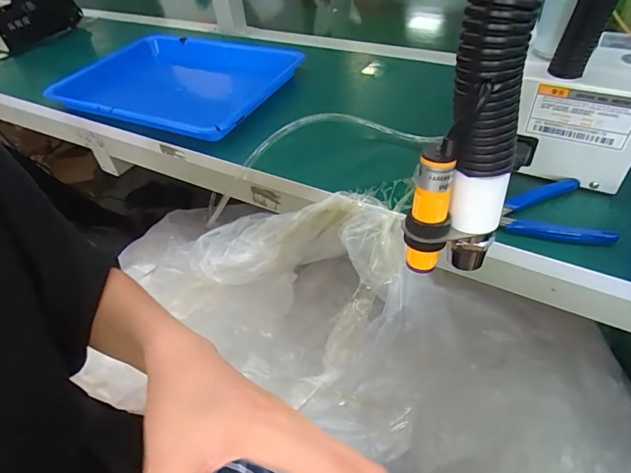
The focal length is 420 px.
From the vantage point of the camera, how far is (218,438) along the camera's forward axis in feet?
0.600

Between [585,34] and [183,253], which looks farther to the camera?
[183,253]

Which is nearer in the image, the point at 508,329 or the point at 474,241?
the point at 474,241

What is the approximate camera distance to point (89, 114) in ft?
2.015

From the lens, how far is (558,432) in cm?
57.9

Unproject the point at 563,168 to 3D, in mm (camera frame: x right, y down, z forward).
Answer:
(246, -68, 421)

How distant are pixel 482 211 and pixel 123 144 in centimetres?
54.9

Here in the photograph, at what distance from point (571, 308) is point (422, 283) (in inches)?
5.37

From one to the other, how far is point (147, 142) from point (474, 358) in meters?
0.495

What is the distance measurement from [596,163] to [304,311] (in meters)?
0.433

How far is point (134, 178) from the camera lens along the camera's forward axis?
141.6 centimetres

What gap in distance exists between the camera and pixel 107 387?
1.599ft

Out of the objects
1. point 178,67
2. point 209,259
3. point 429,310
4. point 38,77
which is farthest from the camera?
point 38,77

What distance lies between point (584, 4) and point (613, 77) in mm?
72

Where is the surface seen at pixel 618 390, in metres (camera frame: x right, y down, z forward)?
(0.464, 0.236, 0.648)

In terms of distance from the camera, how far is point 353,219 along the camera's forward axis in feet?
1.451

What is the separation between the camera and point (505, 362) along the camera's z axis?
481 millimetres

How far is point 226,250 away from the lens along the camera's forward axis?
50.3 cm

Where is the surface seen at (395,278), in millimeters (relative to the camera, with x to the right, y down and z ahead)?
(80, 42, 420)

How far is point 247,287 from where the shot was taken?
0.542 metres

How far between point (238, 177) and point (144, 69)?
15.25 inches

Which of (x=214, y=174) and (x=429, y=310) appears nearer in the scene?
(x=429, y=310)

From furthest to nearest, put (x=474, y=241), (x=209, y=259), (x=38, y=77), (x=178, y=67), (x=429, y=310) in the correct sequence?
(x=38, y=77)
(x=178, y=67)
(x=209, y=259)
(x=429, y=310)
(x=474, y=241)
